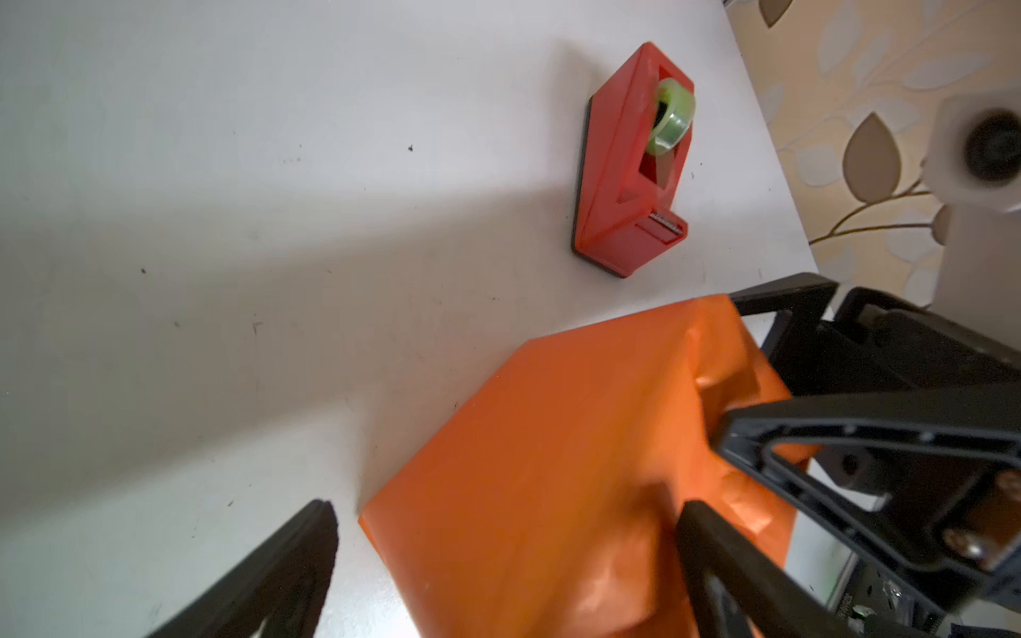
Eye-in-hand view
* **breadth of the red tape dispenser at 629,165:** 7.9 cm.
